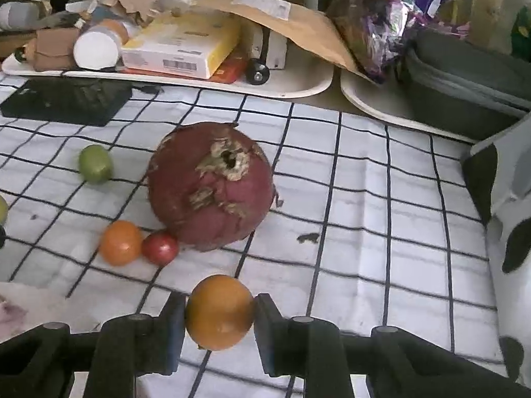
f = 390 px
If you numbered the green fruit @ (94,159) and the large dark red fruit @ (212,191) from right to left, which would get number 1: the large dark red fruit @ (212,191) or the green fruit @ (94,159)?
Answer: The large dark red fruit.
Of the two ends of the x-interval covering the brown fruit @ (220,305) and the green fruit @ (94,159), which, left or right, is set by the brown fruit @ (220,305)?
Answer: Right.
Moving straight from the camera at a steady speed, which of the brown fruit @ (220,305) or the large dark red fruit @ (212,191) would be reached later?
Answer: The large dark red fruit.
Pulling a blind down over this picture from the top, which disappears first: the green fruit @ (94,159) or the brown fruit @ (220,305)?
Answer: The green fruit.
Would someone be mistaken to describe the green fruit @ (94,159) as smaller than the large dark red fruit @ (212,191)?
Answer: No.
Suppose one were moved onto the camera's line of sight to the other, both keeping their distances. Which of the green fruit @ (94,159) or the brown fruit @ (220,305) would do the blocking?
Answer: The brown fruit.
